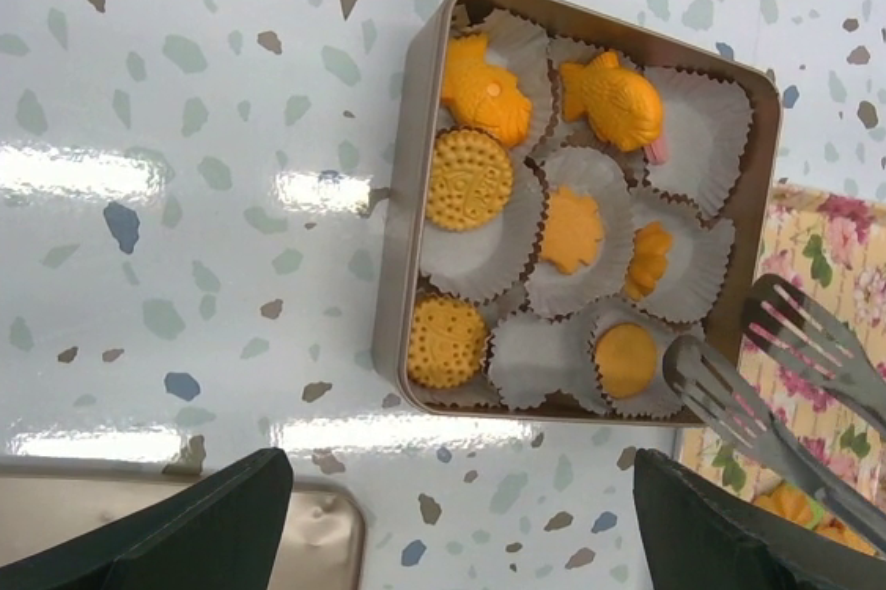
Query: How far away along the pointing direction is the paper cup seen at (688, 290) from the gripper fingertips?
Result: about 7.1 inches
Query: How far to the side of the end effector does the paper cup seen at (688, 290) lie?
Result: 4.7 inches right
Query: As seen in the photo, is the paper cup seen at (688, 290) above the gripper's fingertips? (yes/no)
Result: yes
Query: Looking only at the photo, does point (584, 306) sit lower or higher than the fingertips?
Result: higher
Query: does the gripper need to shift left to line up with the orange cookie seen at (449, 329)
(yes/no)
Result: yes
